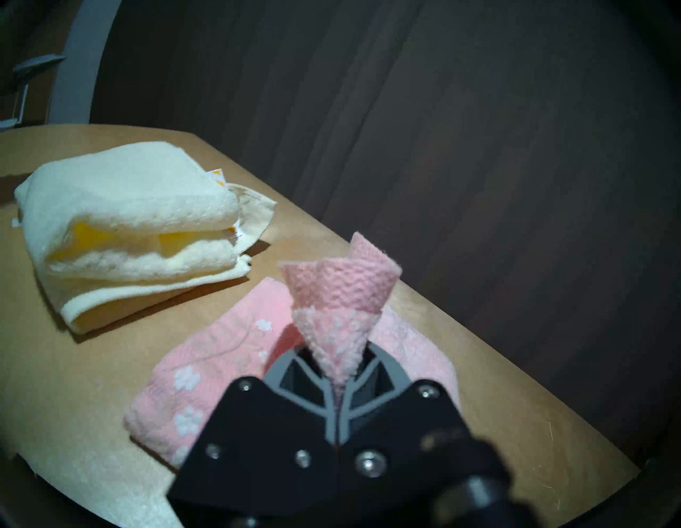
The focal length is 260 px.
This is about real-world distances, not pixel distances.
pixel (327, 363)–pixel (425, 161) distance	880 mm
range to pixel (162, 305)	177 mm
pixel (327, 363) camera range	92 mm
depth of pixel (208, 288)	212 mm
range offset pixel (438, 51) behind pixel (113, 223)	599 mm
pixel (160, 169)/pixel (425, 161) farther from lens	pixel (425, 161)
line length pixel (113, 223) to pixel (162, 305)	70 mm
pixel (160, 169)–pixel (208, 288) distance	115 mm
